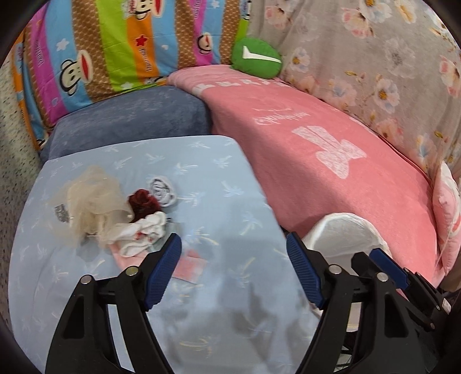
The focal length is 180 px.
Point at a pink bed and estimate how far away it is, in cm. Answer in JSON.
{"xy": [331, 178], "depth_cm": 38.4}
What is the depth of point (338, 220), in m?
0.336
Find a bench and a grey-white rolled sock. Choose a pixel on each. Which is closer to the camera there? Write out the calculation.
Bench: pixel (218, 178), depth ≈ 38.0 cm
Grey-white rolled sock: pixel (161, 191), depth ≈ 27.6 cm
Comparison: 27.6 < 38.0
Closer to the camera: grey-white rolled sock
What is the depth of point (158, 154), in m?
0.404
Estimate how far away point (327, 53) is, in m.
0.666
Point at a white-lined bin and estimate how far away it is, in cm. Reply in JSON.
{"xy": [345, 235], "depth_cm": 36.3}
